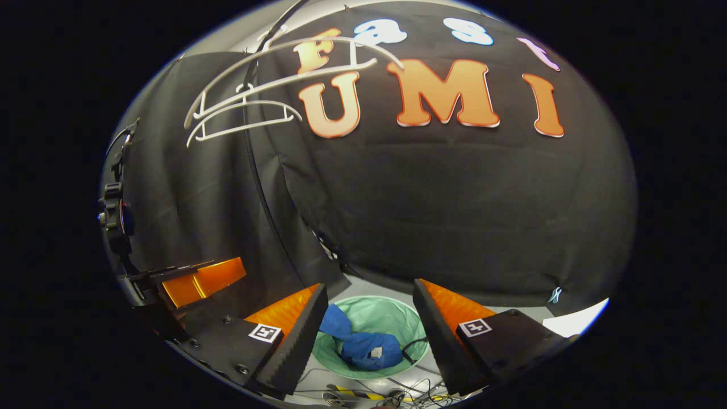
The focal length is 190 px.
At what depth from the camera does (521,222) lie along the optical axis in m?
0.548

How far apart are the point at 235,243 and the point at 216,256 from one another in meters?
0.156

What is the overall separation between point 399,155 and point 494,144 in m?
0.366

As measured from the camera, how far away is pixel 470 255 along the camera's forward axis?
746 mm

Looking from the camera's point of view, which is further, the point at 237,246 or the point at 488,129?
the point at 237,246

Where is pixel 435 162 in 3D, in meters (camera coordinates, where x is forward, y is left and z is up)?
(0.611, -0.258, 0.194)

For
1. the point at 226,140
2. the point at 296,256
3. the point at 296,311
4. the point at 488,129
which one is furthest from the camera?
the point at 296,256

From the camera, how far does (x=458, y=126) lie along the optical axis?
497 mm

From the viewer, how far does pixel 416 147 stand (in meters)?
0.614

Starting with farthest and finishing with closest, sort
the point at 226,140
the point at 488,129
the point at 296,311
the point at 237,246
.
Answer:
the point at 237,246
the point at 226,140
the point at 488,129
the point at 296,311

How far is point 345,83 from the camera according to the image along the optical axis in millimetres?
549

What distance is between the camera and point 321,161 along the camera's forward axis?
33.29 inches

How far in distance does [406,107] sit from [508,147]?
0.396 meters

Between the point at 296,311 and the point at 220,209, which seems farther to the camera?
the point at 220,209

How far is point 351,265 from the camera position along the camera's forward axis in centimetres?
117.8

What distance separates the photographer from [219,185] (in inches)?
26.41

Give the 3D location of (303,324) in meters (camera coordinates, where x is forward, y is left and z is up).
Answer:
(0.080, 0.036, -0.075)

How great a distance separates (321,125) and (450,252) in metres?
0.896

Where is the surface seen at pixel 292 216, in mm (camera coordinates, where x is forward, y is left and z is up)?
(1017, 434, -53)

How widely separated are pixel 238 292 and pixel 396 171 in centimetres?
116.1

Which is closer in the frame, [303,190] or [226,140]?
[226,140]

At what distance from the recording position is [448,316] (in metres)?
0.081

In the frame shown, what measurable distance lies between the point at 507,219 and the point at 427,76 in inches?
27.18
